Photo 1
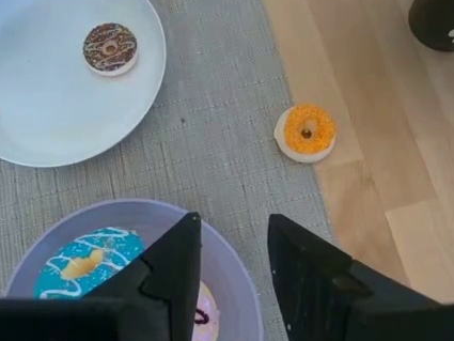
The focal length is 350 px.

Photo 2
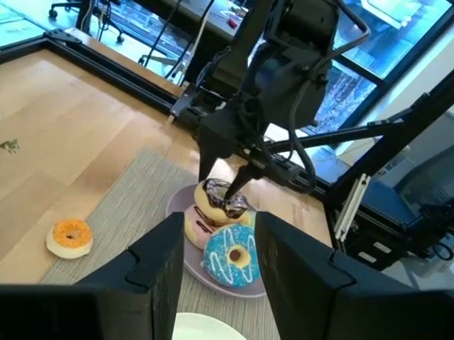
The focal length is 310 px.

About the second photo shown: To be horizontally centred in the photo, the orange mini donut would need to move right.
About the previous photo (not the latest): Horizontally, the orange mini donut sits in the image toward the right.
